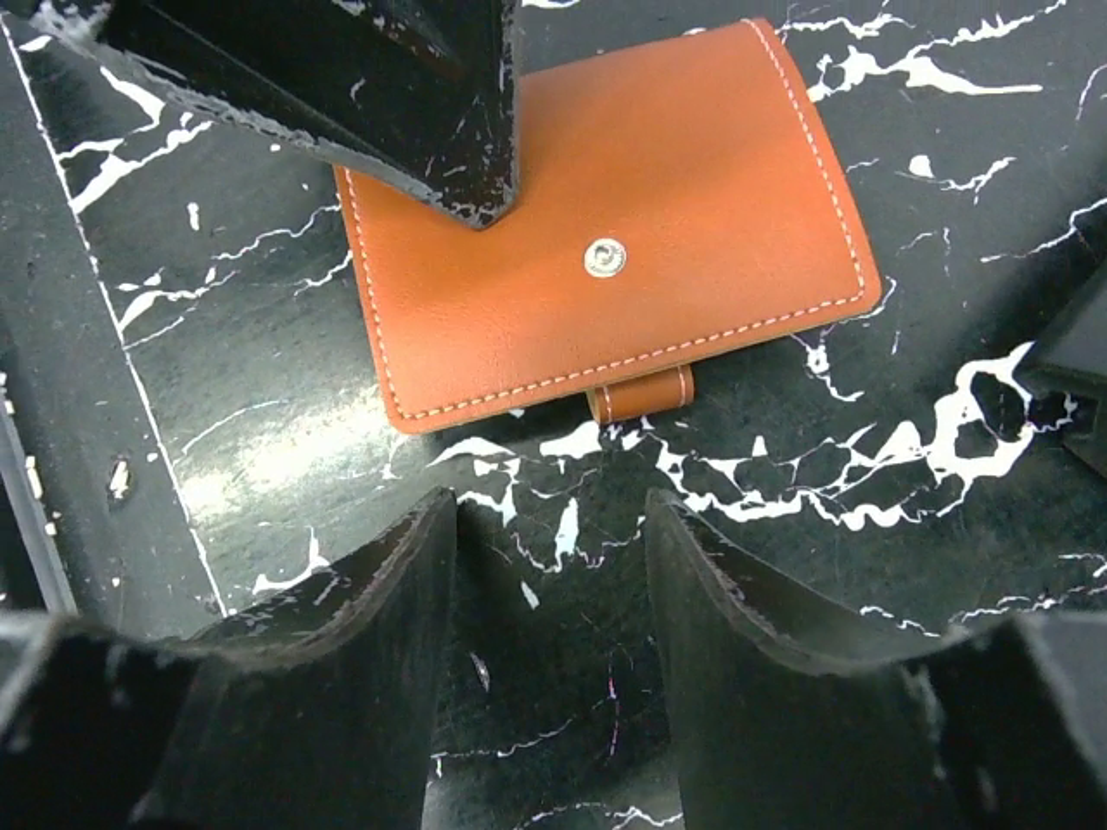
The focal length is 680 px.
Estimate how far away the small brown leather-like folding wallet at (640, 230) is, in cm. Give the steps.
True size ≈ 10.5 cm
Edge pixels: (363, 306), (842, 175)
Apparent size = sqrt((842 - 363)^2 + (306 - 175)^2) = 497 px
Distance from the camera = focal length * true size / apparent size = 680 * 10.5 / 497 = 14.4 cm
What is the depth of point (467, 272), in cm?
14.2
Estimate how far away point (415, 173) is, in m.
0.12
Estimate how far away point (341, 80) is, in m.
0.10
